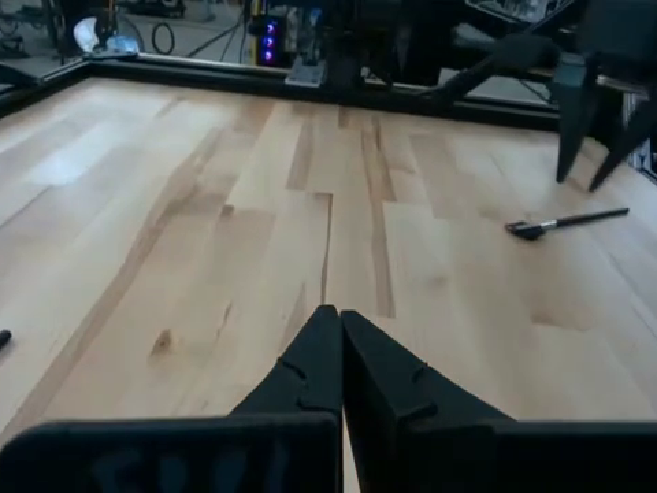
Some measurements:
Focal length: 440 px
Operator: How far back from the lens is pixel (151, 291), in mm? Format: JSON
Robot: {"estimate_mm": 261}
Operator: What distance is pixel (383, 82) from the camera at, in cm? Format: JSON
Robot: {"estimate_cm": 65.8}
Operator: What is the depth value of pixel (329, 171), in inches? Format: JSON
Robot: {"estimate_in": 17.3}
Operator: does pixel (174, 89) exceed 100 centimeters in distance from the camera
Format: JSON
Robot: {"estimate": false}
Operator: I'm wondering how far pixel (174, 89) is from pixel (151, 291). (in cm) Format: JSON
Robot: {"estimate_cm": 44.1}
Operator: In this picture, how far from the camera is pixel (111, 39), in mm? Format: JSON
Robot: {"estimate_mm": 2832}
